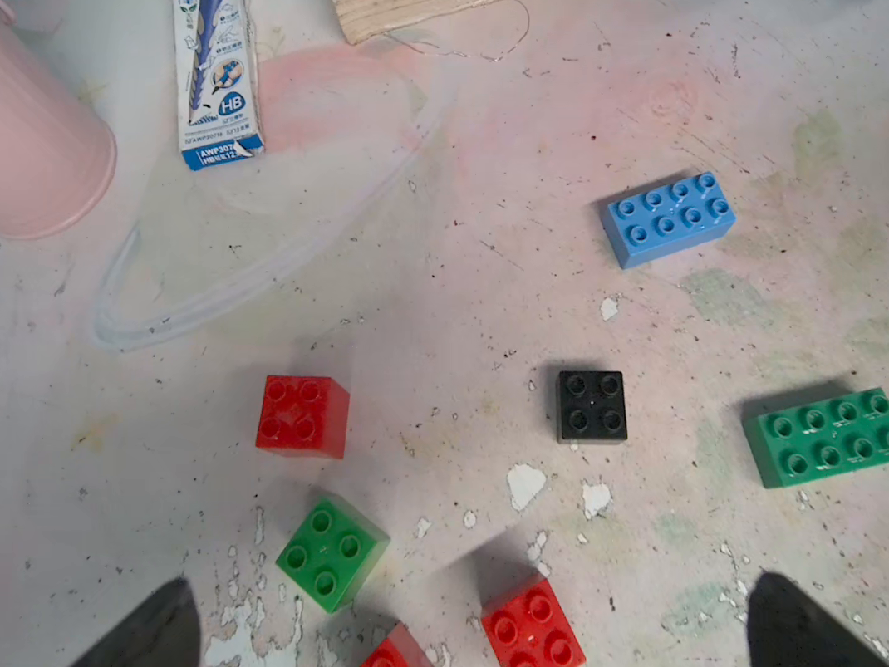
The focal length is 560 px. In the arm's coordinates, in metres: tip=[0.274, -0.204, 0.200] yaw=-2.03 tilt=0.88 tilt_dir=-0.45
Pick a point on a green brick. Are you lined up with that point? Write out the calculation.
Green brick: pixel (814, 441)
Going straight down, the gripper lands at: (476, 547)
Gap right in the picture ≈ 0.161 m
Gap up in the picture ≈ 0.043 m
Picture right, in the arm's axes = (cos(yaw), sin(yaw)) = (cos(-2.03), sin(-2.03)) = (-0.443, -0.896)
Picture up, in the arm's axes = (-sin(yaw), cos(yaw)) = (0.896, -0.443)
Move = gap right × picture right + gap up × picture up = 0.161 × (-0.443, -0.896) + 0.043 × (0.896, -0.443) = (-0.033, -0.163) m
Goal = tip + move = (0.274, -0.204) + (-0.033, -0.163) = (0.241, -0.367) m
Distance to move = √((-0.033)² + (-0.163)²) = 0.166 m
Lined up (within 0.02 m)? 0.166 ≥ 0.02, so no
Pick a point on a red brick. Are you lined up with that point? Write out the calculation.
Red brick: pixel (299, 427)
Going straight down, the gripper lands at: (476, 547)
Gap right in the picture ≈ -0.081 m
Gap up in the picture ≈ 0.047 m
Picture right, in the arm's axes = (cos(yaw), sin(yaw)) = (cos(-2.03), sin(-2.03)) = (-0.443, -0.896)
Picture up, in the arm's axes = (-sin(yaw), cos(yaw)) = (0.896, -0.443)
Move = gap right × picture right + gap up × picture up = -0.081 × (-0.443, -0.896) + 0.047 × (0.896, -0.443) = (0.078, 0.052) m
Goal = tip + move = (0.274, -0.204) + (0.078, 0.052) = (0.352, -0.152) m
Distance to move = √(0.078² + 0.052²) = 0.094 m
Lined up (within 0.02 m)? 0.094 ≥ 0.02, so no
